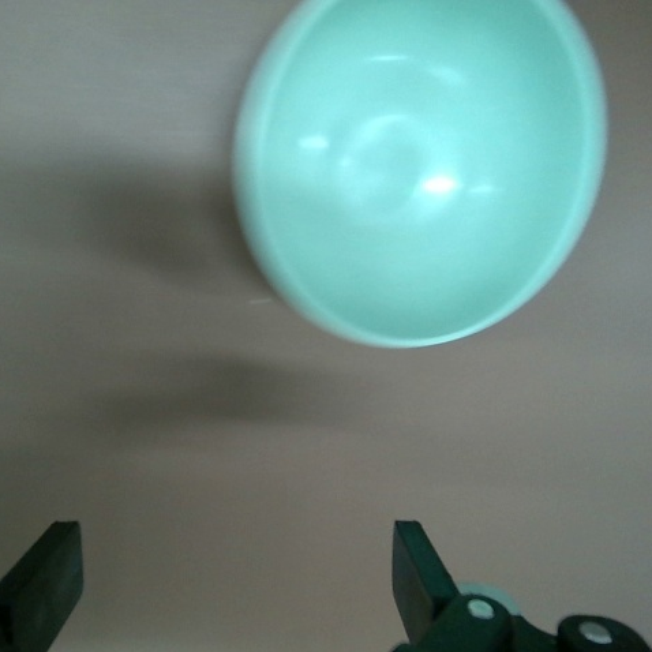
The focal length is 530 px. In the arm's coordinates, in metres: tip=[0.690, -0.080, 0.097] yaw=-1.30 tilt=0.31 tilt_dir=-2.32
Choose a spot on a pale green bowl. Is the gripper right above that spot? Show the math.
Pale green bowl: pixel (420, 149)
Spot straight below the gripper: (214, 384)
Error right in the picture ≈ 0.096 m
Error up in the picture ≈ 0.109 m
Picture right, in the arm's axes = (cos(yaw), sin(yaw)) = (cos(-1.30), sin(-1.30)) = (0.267, -0.964)
Picture up, in the arm's axes = (-sin(yaw), cos(yaw)) = (0.964, 0.267)
Move = error right · picture right + error up · picture up = 0.096 · (0.267, -0.964) + 0.109 · (0.964, 0.267) = (0.131, -0.063) m
Target = tip + move = (0.690, -0.080) + (0.131, -0.063) = (0.821, -0.143) m
Distance to move = √(0.131² + (-0.063)²) = 0.145 m
Lined up (within 0.02 m)? 0.145 ≥ 0.02, so no
